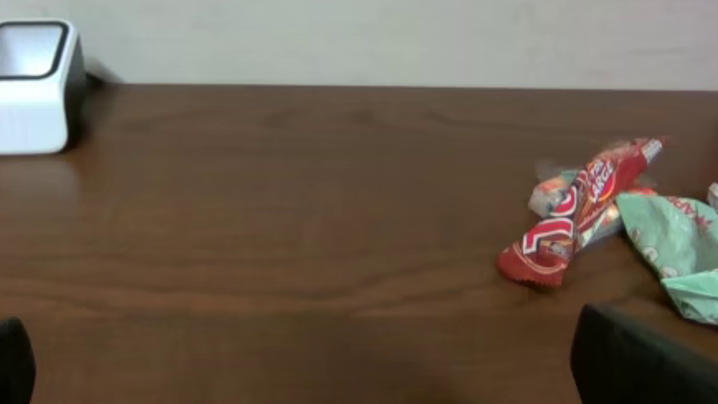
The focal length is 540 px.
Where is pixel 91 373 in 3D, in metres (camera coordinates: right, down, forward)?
(-0.142, 0.091, 0.274)

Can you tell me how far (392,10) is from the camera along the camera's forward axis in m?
0.567

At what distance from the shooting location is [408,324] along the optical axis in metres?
0.329

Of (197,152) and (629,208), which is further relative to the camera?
(197,152)

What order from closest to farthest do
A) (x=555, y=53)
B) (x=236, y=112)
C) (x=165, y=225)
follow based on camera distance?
(x=165, y=225) → (x=236, y=112) → (x=555, y=53)

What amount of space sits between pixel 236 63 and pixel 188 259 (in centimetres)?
29.4

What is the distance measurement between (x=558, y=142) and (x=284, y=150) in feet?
0.868

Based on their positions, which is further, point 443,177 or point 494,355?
point 443,177

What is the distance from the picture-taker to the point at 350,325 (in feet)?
1.059

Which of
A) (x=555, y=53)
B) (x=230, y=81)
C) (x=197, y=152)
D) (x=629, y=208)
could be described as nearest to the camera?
(x=629, y=208)

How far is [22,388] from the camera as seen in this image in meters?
0.085

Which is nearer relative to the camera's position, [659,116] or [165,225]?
[165,225]

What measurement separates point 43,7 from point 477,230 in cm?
47.9

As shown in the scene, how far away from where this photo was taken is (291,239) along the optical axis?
38.0cm

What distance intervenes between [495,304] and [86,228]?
11.15 inches

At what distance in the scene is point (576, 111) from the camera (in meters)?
0.600

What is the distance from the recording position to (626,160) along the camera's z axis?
0.404m

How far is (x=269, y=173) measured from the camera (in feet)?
1.463

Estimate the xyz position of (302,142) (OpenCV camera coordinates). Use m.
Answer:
(-0.053, -0.056, 0.496)

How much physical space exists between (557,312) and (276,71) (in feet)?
1.252

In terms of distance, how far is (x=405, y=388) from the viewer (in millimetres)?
292

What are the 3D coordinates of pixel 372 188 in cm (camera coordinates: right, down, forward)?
(1.0, -1.1, 44.4)

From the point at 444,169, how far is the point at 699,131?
11.53 inches
